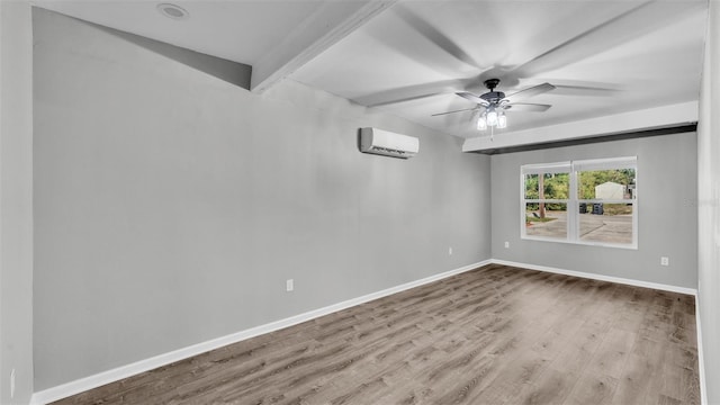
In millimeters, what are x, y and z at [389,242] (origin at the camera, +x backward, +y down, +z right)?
(-4246, 545, 407)

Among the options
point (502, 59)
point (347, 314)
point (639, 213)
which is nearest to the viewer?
point (502, 59)

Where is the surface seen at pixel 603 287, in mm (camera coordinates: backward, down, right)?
(-4547, 1242, 3561)

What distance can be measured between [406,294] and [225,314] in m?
2.38

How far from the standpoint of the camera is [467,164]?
5.68 metres

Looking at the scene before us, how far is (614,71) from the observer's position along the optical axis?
2836 mm

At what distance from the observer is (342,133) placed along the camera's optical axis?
3.67m

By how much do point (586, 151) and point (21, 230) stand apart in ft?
21.7

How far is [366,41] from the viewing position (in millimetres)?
2369

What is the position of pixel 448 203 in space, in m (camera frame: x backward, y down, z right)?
(-5.23, 0.01, 1.49)

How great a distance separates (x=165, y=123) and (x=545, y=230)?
6.14 m

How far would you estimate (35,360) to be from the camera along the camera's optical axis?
1.94 m

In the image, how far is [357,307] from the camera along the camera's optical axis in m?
3.71

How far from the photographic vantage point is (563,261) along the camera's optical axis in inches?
212

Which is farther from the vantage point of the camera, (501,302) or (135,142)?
(501,302)

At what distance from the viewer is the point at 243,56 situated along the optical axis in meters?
2.68

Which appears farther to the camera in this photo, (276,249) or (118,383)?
(276,249)

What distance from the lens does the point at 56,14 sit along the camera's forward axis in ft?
6.59

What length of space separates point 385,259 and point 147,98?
309 centimetres

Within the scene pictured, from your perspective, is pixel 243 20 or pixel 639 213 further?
pixel 639 213

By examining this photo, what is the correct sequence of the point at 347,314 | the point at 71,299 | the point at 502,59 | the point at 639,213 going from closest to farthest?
the point at 71,299 → the point at 502,59 → the point at 347,314 → the point at 639,213

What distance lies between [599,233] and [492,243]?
1740 mm

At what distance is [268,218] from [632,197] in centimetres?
540
